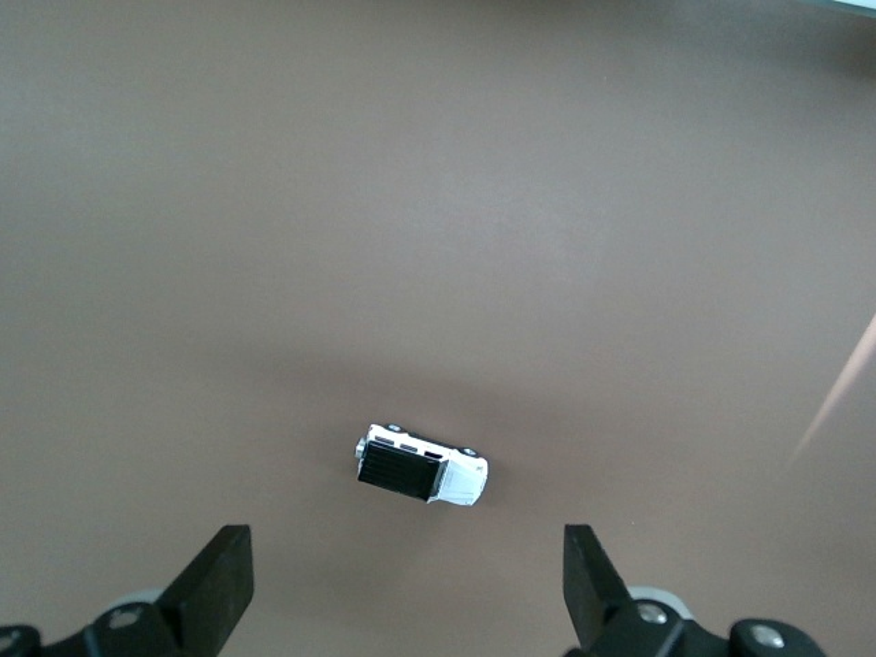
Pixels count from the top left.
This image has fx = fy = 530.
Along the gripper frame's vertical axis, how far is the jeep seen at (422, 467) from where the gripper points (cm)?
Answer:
9.4 centimeters down.
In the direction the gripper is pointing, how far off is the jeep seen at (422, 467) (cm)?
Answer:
33.4 centimeters.
